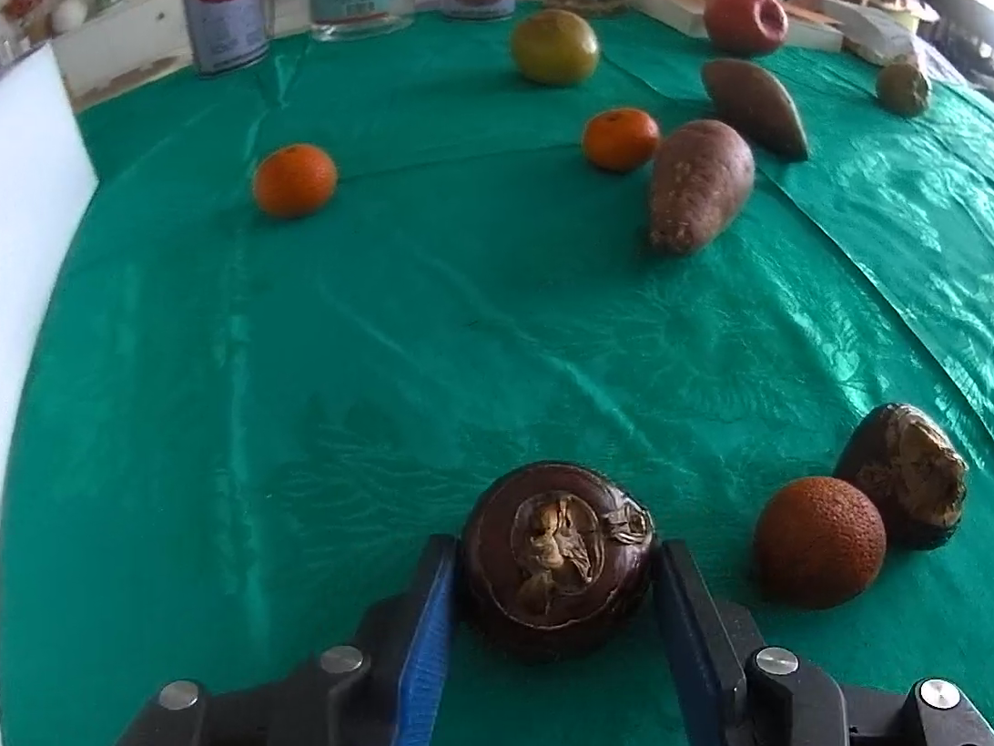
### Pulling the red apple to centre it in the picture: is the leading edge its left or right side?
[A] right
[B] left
B

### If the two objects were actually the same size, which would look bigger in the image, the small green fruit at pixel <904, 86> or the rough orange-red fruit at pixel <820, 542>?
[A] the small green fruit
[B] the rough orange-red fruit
B

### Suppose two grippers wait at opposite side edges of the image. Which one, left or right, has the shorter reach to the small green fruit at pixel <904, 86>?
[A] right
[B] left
A

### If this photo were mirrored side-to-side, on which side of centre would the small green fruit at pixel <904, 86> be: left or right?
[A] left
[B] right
A

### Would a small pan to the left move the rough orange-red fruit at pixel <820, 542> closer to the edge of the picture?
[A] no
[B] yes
B

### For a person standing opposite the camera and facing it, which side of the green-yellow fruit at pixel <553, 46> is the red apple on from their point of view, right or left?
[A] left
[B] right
A

